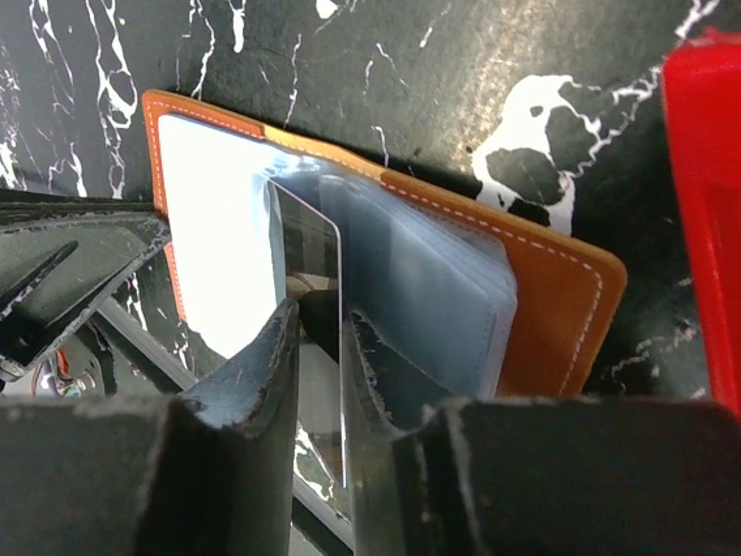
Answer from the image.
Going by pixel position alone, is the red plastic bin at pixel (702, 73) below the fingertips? No
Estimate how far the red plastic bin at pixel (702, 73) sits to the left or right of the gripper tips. 1.7 inches right
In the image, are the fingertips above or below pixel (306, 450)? Above
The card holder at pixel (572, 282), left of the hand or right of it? Right
